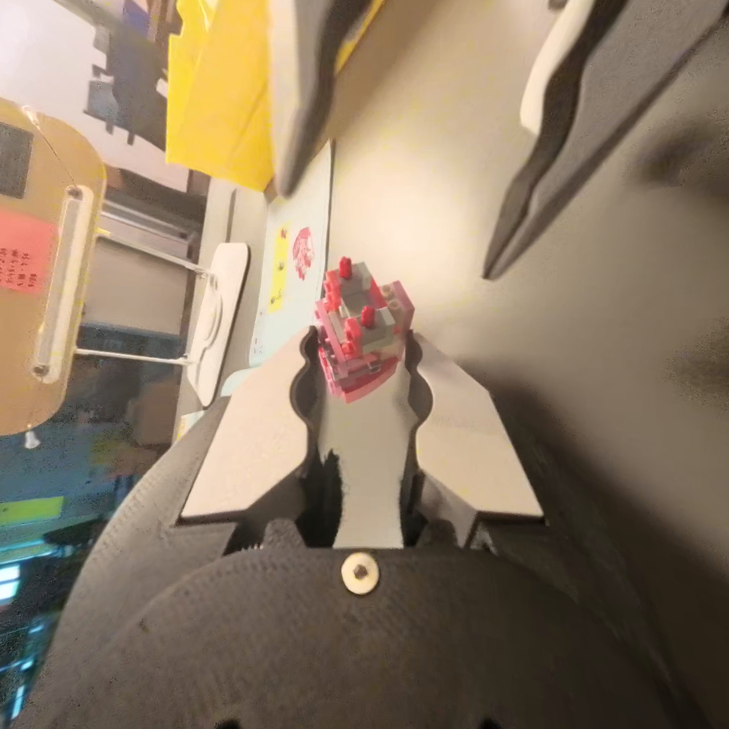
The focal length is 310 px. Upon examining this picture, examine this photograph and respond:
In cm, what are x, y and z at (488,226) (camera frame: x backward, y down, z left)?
(-14.9, -6.7, -6.1)

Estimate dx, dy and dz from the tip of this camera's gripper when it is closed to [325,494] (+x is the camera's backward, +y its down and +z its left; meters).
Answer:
(-0.057, 0.104, 0.027)

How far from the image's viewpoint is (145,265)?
3.532 m

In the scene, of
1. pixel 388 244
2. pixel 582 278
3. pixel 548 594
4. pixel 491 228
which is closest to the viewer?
pixel 548 594

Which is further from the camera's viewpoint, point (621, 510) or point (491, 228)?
point (491, 228)

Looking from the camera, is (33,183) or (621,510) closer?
(621,510)

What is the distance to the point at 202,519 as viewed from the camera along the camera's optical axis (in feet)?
0.202

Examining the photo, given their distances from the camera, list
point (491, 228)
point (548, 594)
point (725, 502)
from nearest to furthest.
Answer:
point (548, 594) < point (725, 502) < point (491, 228)

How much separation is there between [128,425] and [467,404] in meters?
4.054

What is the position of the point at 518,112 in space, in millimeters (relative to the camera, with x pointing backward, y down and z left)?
(-146, -120, -73)

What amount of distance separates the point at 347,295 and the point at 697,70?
137 millimetres

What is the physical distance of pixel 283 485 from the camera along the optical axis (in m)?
0.068

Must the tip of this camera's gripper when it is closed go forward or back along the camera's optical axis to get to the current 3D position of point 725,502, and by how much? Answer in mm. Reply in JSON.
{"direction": "back", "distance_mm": 68}

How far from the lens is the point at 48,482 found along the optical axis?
12.053 feet

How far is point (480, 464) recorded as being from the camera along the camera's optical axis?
0.073 metres

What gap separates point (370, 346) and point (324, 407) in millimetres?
122

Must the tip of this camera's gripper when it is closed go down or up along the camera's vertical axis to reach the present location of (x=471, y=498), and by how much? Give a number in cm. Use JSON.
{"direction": "down", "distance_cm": 4.4}

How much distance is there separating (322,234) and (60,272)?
28.8 cm

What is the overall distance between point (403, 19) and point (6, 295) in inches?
17.66

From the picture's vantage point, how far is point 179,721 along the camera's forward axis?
37 millimetres

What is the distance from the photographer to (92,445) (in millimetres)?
3877

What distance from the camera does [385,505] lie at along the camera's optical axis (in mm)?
172

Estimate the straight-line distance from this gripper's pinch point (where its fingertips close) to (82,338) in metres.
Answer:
4.360

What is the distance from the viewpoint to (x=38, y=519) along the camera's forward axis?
368.2 centimetres

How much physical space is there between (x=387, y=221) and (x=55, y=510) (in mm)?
5556

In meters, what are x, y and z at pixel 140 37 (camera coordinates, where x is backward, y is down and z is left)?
(-1.470, -1.572, 1.076)

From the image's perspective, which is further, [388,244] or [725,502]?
[388,244]
